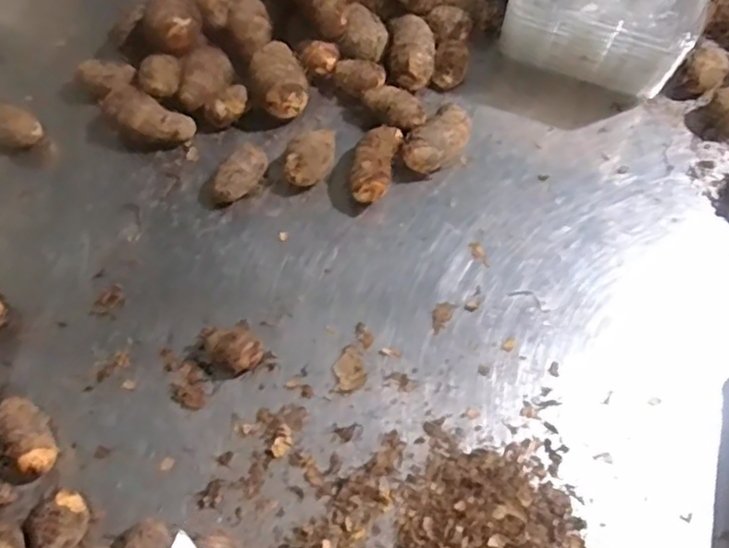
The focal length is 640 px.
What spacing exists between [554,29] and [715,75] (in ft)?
0.616

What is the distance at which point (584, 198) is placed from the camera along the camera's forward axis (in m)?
0.621

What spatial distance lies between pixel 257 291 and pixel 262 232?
6.3 cm

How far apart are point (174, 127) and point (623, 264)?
45.2cm

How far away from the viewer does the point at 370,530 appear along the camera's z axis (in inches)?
19.71

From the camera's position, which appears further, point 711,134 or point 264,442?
point 711,134

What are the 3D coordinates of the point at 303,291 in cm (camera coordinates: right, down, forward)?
(-5.5, 1.6, 58.3)

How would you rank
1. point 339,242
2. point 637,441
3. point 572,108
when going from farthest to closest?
point 572,108, point 339,242, point 637,441

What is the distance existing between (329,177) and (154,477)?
0.316 metres

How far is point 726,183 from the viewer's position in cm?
62.1

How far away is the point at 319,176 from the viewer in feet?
2.003

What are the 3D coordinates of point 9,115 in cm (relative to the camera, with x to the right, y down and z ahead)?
(-35.2, -15.7, 63.2)

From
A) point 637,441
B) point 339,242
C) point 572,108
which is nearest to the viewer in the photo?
point 637,441

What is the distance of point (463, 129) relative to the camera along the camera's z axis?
61.1cm

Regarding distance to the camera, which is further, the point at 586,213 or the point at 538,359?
the point at 586,213

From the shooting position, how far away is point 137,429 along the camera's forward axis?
541 millimetres

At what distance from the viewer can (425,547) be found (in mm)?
494

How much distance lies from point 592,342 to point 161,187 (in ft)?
1.425

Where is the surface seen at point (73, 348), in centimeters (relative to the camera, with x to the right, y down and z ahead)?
(-26.0, 6.7, 56.9)

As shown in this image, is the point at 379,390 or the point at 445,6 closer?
the point at 379,390

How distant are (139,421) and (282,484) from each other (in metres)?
0.136

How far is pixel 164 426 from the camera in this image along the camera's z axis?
540 mm

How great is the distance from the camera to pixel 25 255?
1.969 feet
